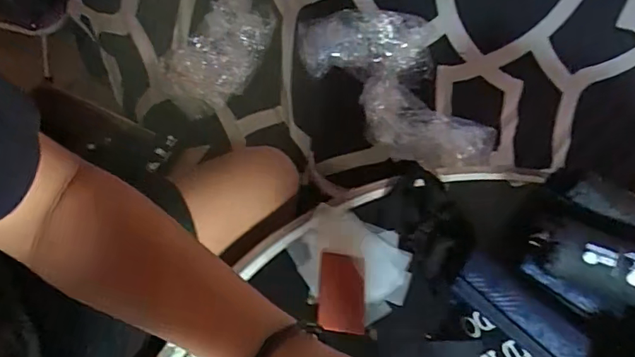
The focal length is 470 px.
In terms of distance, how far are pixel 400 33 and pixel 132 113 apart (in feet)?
2.081

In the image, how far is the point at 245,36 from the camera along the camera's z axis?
3.257 ft

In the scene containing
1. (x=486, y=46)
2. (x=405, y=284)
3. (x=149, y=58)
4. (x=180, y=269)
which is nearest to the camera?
(x=180, y=269)

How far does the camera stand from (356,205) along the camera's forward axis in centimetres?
58.6

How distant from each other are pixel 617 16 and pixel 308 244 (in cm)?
99.9

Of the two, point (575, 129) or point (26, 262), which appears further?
point (575, 129)

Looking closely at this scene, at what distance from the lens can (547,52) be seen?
110.9cm

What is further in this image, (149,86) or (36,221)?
(149,86)

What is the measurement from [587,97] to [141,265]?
1139mm

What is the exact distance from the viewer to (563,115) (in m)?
1.138

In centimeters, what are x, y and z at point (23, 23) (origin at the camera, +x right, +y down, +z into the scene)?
(-72.0, -37.9, 107.4)

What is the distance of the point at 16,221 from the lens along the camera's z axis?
0.324 m

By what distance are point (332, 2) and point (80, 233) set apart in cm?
87.0

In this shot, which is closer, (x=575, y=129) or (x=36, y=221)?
(x=36, y=221)

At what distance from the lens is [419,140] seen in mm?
943

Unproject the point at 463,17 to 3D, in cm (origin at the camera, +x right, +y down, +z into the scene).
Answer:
(31.9, -35.6, 104.9)

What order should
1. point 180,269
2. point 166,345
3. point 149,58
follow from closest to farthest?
point 180,269 < point 166,345 < point 149,58

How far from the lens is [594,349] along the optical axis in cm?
49.0

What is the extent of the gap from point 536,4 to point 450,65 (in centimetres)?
22.0

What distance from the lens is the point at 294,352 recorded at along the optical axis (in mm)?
259

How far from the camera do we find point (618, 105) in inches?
44.67

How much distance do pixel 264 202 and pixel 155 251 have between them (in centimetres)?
25.9

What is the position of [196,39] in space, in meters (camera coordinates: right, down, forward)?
(-0.251, -0.288, 0.940)
